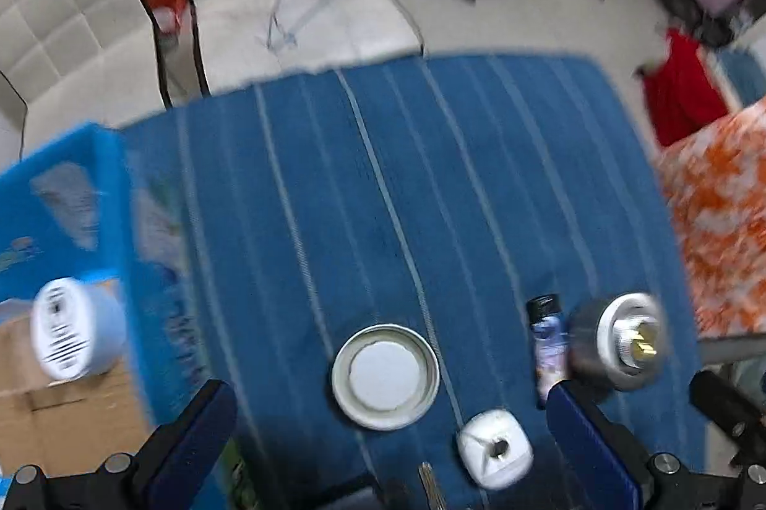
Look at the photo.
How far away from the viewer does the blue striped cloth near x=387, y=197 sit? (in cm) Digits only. 25.9
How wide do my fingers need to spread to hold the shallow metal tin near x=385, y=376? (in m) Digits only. 0.067
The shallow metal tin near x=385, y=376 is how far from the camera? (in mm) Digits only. 225
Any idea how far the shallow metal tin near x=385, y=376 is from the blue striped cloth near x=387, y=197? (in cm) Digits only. 12.0
